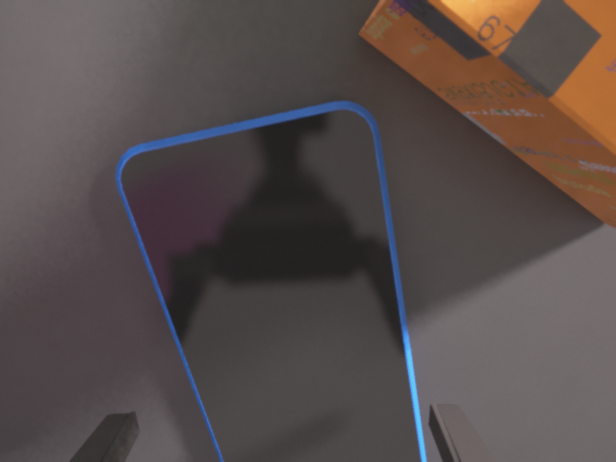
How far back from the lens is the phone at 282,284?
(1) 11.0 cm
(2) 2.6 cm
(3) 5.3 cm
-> (1) 11.0 cm
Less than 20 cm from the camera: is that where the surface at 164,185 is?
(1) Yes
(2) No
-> (1) Yes
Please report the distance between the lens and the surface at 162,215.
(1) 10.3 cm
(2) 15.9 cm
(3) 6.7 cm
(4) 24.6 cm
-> (1) 10.3 cm
